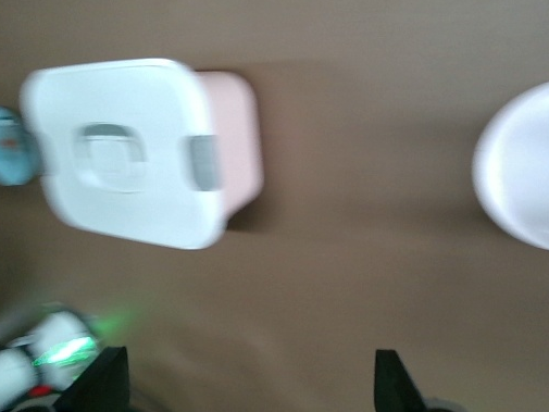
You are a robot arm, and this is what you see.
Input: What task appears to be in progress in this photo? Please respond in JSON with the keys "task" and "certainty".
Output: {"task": "A robot or hand-held gripper appears to be moving over a brown surface with household items on it, possibly to manipulate one of them; the exact goal is not clear.", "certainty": "low"}
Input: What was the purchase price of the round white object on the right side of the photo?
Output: The photo cannot show its price.
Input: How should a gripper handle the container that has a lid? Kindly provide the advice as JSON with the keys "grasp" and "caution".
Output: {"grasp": "Hold the body of the container firmly but gently, if the gripper opens wide enough.", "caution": "Keep it level and avoid lifting it by the lid alone, as the lid may come loose and the contents are not visible."}
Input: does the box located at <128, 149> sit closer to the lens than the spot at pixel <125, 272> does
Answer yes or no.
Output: Yes
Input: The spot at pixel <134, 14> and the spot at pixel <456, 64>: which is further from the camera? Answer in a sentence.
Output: The spot at pixel <134, 14> lies farther out.
